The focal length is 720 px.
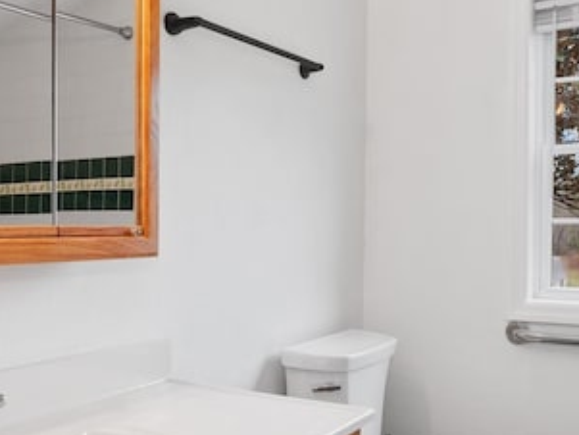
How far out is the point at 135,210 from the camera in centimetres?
149

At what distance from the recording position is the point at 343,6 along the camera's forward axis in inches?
98.6

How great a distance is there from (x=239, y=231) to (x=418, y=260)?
0.84 metres

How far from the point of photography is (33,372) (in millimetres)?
1370

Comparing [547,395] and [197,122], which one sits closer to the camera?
[197,122]

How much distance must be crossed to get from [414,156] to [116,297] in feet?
4.43

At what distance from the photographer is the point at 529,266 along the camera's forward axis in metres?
2.38

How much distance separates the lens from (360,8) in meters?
2.62

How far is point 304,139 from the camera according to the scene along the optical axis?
2.28 metres

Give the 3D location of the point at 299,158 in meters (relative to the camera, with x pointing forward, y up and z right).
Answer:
(2.26, 0.19, 0.03)

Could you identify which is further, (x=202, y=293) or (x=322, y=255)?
(x=322, y=255)

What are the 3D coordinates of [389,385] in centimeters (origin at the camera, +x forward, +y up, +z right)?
(261, -61, 36)

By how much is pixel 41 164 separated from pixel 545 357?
1739mm

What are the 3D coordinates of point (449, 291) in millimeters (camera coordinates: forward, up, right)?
(2499, -256, 552)

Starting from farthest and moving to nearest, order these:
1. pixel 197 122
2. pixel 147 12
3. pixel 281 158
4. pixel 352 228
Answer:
1. pixel 352 228
2. pixel 281 158
3. pixel 197 122
4. pixel 147 12

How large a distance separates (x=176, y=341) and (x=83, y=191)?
513mm

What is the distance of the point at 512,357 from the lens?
2.39 metres

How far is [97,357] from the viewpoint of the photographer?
1.50 meters

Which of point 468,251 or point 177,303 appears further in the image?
point 468,251

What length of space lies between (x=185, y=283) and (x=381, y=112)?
1181 millimetres

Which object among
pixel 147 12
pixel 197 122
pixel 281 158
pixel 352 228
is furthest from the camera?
pixel 352 228

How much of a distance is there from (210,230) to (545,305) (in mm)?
1160

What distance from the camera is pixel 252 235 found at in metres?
2.04
